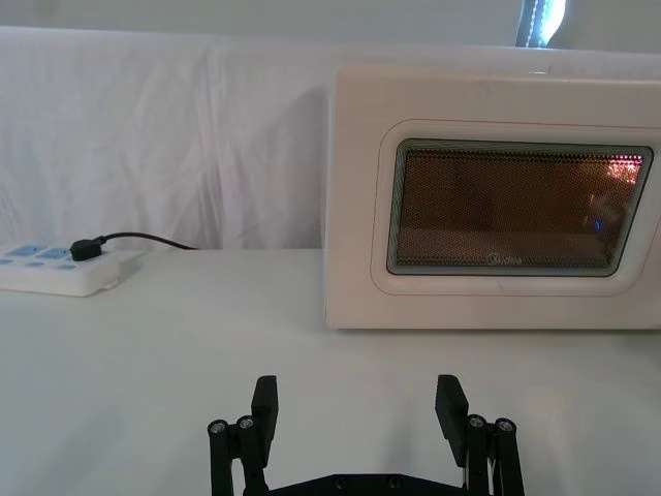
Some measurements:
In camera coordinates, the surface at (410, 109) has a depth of 32 cm.
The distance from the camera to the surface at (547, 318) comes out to 41 cm.
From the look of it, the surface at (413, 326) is 41 cm from the camera.
